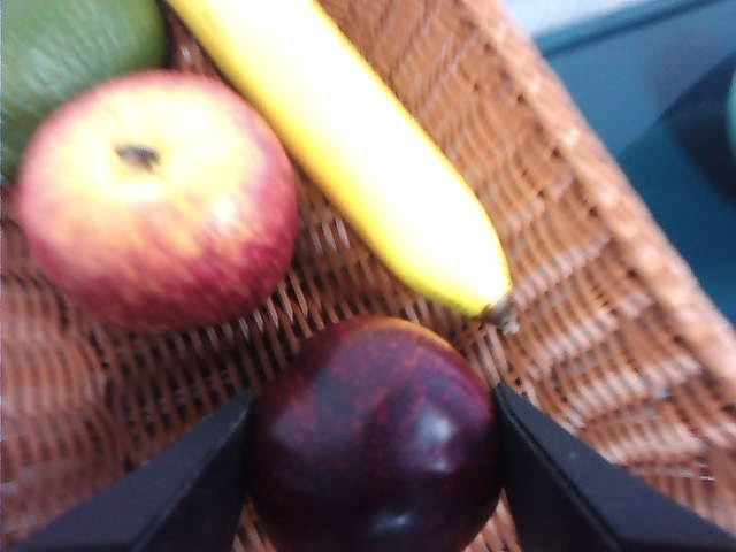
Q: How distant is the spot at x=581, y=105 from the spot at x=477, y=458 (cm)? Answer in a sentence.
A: Taking depth into account, the spot at x=477, y=458 and the spot at x=581, y=105 are 19 cm apart.
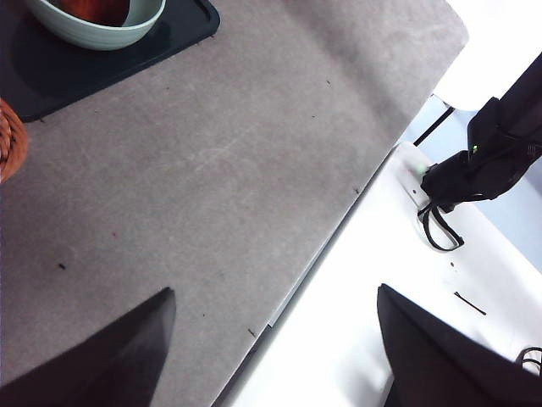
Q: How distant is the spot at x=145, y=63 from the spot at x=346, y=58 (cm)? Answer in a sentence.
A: Taking depth into account, the spot at x=346, y=58 and the spot at x=145, y=63 are 31 cm apart.
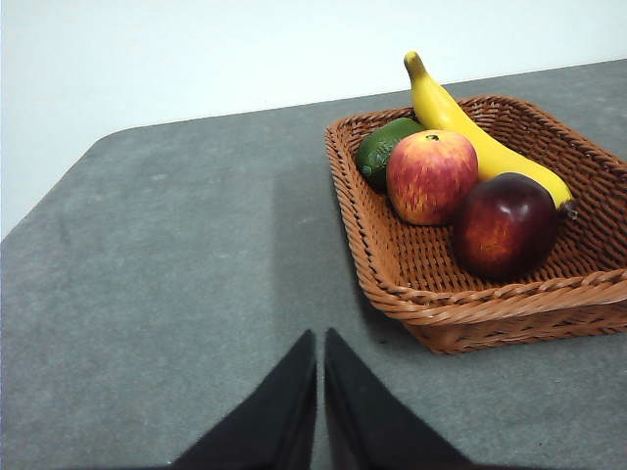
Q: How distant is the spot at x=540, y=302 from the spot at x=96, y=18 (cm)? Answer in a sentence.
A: Taking depth into account, the spot at x=96, y=18 and the spot at x=540, y=302 are 67 cm apart.
